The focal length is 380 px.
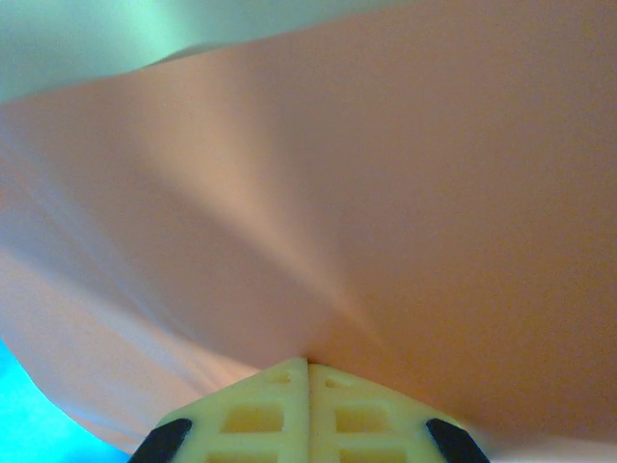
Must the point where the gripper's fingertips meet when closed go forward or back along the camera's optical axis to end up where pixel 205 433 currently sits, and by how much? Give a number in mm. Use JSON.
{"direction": "back", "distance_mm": 33}

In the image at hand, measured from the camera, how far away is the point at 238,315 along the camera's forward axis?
99mm

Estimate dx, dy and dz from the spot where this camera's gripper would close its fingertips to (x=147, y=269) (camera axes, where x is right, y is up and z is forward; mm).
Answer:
(-50, 25, 22)

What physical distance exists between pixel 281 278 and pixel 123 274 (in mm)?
68

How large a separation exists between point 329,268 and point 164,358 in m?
0.093

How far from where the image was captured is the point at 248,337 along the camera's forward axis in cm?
10.2

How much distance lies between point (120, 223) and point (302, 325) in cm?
6.4

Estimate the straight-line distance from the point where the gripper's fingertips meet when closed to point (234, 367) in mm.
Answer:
33

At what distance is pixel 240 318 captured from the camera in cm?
9.9

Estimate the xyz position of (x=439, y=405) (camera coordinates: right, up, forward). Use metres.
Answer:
(0.026, -0.034, 0.075)

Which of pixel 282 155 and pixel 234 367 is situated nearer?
pixel 282 155

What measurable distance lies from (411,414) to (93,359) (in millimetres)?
149

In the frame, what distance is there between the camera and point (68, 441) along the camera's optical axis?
22.09 inches

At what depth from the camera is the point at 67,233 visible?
129 millimetres

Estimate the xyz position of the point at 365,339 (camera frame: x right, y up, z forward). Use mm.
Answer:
(12, -21, 76)

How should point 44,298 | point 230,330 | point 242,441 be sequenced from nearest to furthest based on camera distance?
1. point 242,441
2. point 230,330
3. point 44,298

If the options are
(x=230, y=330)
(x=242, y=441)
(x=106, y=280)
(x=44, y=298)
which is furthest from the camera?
(x=44, y=298)

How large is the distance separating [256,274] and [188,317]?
0.135 ft

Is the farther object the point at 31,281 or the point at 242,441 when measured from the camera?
the point at 31,281

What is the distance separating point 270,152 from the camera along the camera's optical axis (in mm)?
65

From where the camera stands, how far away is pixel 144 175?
0.308 feet

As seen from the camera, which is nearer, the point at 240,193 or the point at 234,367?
the point at 240,193

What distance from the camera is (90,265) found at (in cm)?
13.1

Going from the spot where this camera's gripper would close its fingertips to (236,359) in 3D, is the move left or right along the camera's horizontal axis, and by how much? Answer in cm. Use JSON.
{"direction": "left", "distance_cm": 2.2}

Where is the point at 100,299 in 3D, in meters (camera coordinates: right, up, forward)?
(-0.076, -0.024, 0.138)

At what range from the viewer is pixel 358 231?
0.208 ft
